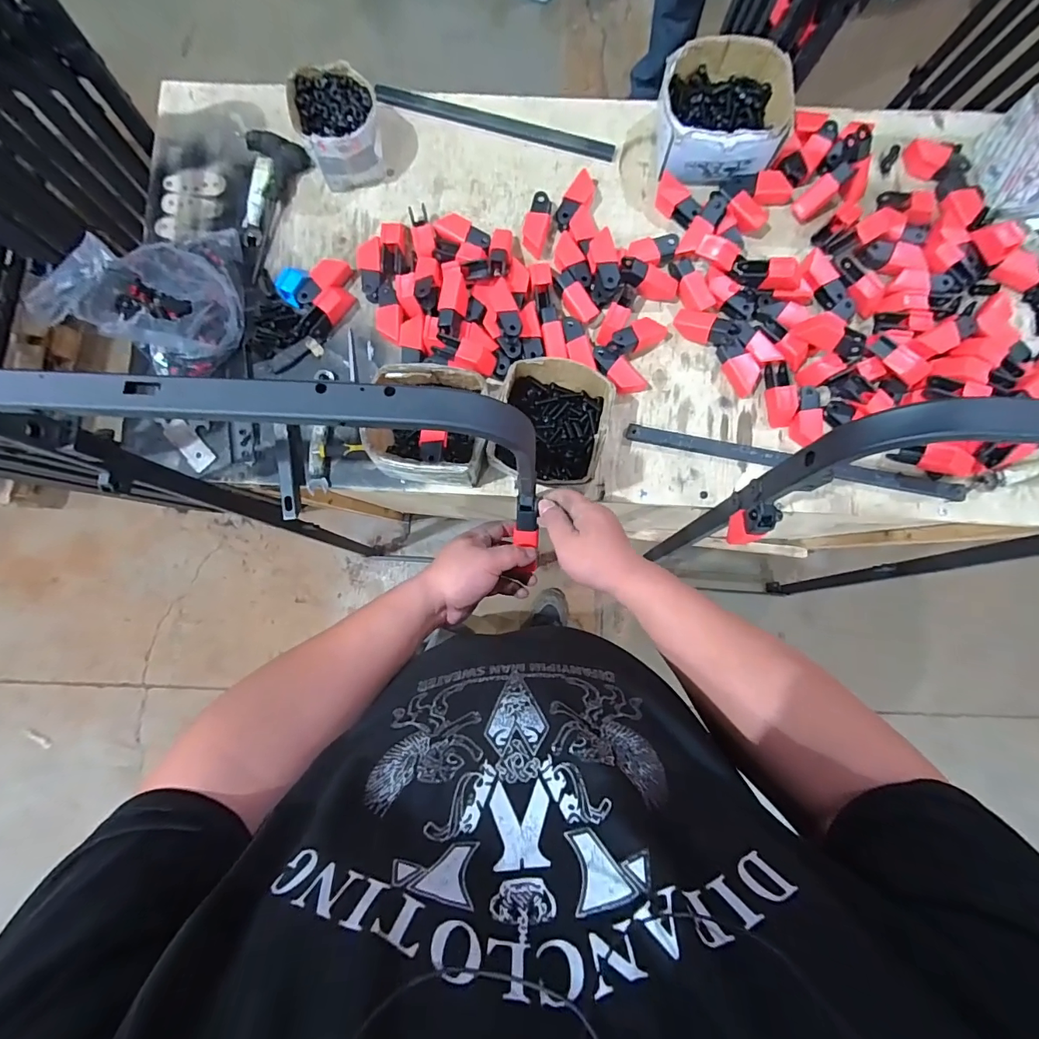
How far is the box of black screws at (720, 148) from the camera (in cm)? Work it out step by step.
Edges: (720, 35), (720, 184)
Actual size ≈ 21.8 cm
Size in pixels = 184 − 35 = 149 px
Focal length ≈ 460 px
Depth = focal length × actual size ÷ size in pixels = 460 × 21.8 ÷ 149 = 67.3 cm
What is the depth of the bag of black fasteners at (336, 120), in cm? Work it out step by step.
Edges: (325, 65), (348, 191)
Actual size ≈ 17.9 cm
Size in pixels = √((348 − 325)² + (191 − 65)²) = 128 px
Depth = focal length × actual size ÷ size in pixels = 460 × 17.9 ÷ 128 = 64.3 cm
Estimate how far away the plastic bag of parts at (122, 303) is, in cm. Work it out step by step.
Edges: (25, 305), (244, 303)
Actual size ≈ 29.2 cm
Size in pixels = √((244 − 25)² + (305 − 303)²) = 219 px
Depth = focal length × actual size ÷ size in pixels = 460 × 29.2 ÷ 219 = 61.3 cm
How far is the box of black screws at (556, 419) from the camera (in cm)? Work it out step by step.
Edges: (567, 359), (538, 486)
Actual size ≈ 17.2 cm
Size in pixels = √((567 − 538)² + (486 − 359)²) = 130 px
Depth = focal length × actual size ÷ size in pixels = 460 × 17.2 ÷ 130 = 60.9 cm
